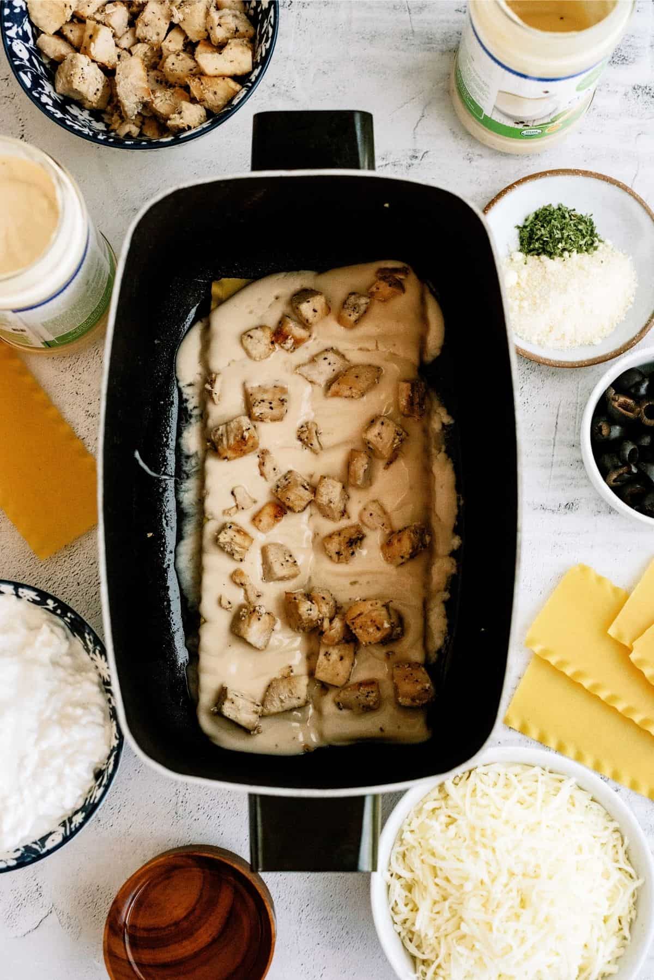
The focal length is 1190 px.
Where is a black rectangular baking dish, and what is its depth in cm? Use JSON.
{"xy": [150, 427], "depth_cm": 70.1}
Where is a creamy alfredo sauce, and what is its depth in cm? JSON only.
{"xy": [306, 528], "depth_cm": 70.8}
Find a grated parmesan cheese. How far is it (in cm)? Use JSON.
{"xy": [569, 296], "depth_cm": 71.1}
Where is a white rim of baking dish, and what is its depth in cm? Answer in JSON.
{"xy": [102, 546], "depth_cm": 60.8}
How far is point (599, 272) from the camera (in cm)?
71.4
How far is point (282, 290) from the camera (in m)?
0.718
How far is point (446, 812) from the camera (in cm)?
70.5
